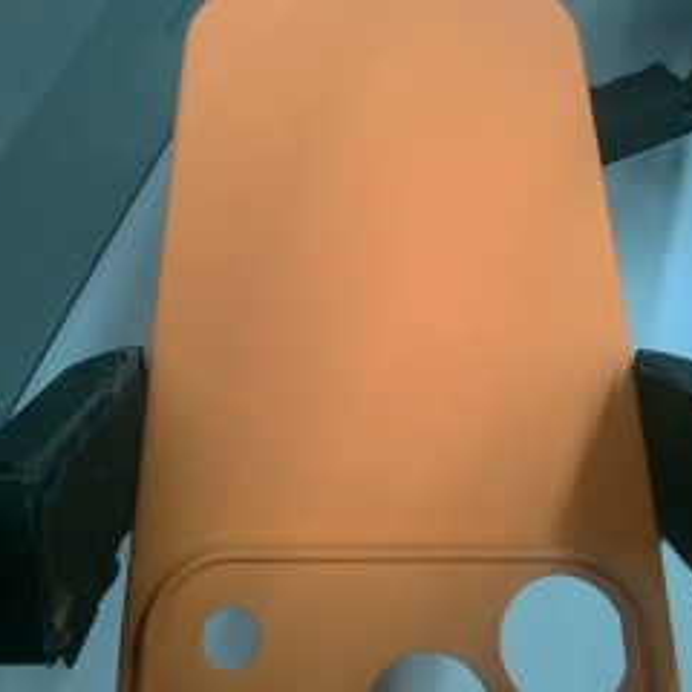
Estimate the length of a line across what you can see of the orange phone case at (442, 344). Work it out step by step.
True size: about 6.6 cm
Edge pixels: (155, 346), (627, 343)
Size in the image = sqrt((627 - 155)^2 + (346 - 343)^2) = 472 px
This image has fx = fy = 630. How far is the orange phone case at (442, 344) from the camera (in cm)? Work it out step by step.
Distance = focal length * true size / size in the image = 630 * 6.6 / 472 = 8.8 cm
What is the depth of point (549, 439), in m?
0.082
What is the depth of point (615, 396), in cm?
8.4
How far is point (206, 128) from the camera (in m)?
0.099
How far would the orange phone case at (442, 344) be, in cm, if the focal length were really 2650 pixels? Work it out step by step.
Distance = focal length * true size / size in the image = 2650 * 6.6 / 472 = 37.1 cm
